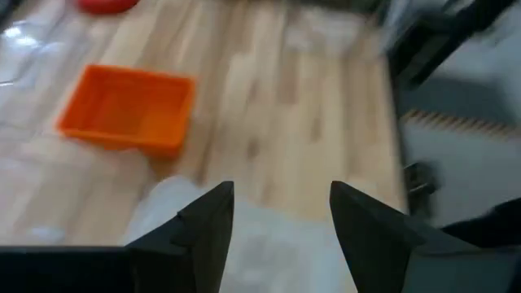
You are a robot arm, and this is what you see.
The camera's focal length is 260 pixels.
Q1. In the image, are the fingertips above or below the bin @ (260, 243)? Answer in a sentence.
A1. The fingertips appear above the bin @ (260, 243) in the image.

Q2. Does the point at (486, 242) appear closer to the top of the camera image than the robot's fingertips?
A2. No.

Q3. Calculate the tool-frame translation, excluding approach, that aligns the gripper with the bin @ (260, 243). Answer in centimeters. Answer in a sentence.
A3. Shift 1.3 centimetres to the left and 20.0 centimetres down.

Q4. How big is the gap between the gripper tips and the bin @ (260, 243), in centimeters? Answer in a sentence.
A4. It measures 29.1 centimetres.

